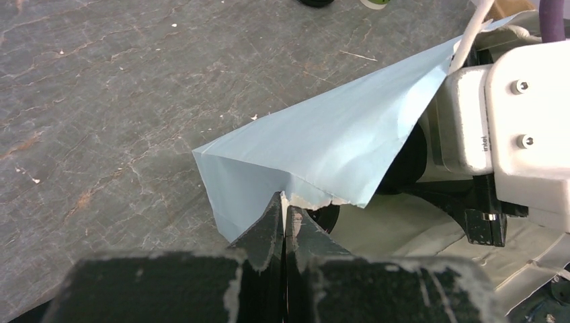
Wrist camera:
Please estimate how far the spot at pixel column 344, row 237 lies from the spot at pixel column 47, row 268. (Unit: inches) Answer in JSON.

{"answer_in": 12.0}

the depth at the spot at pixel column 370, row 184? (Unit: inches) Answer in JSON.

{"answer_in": 4.5}

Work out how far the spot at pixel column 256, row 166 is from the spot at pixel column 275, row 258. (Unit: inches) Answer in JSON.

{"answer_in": 3.9}

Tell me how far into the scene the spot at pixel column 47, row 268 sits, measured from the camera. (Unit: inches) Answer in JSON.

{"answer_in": 11.7}

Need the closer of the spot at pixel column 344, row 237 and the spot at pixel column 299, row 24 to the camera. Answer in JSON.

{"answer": "spot at pixel column 344, row 237"}

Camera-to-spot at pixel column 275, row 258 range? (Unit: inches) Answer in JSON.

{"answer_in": 2.8}

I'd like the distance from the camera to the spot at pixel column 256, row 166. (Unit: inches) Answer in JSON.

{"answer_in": 6.5}

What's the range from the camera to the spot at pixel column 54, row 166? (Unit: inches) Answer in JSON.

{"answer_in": 13.2}

